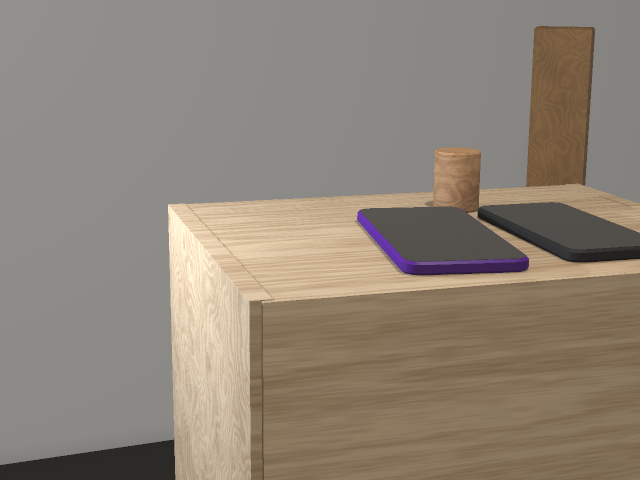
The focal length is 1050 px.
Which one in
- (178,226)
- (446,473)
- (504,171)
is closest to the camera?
(446,473)

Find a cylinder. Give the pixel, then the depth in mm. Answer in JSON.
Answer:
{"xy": [457, 178], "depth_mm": 779}

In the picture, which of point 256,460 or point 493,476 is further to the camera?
point 493,476

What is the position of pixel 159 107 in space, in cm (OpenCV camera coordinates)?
(-48.5, -40.0, 317.9)

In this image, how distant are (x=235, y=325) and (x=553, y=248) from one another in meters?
0.208

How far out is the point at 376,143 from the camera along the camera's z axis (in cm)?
346.8

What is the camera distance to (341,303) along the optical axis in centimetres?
56.7

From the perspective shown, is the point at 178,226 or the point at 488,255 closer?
the point at 488,255

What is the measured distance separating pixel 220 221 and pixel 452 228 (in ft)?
0.552

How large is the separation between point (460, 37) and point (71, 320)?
1557mm

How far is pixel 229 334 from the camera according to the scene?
0.610m

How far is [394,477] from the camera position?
60.0 centimetres

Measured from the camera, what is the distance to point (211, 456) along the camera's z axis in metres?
0.692

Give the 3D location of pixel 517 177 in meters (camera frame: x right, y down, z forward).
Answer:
(0.693, -0.219, 3.694)

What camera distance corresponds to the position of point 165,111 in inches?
125.52

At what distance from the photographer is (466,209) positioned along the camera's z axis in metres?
0.785

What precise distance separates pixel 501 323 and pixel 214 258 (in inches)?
6.99

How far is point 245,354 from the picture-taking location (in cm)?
57.2
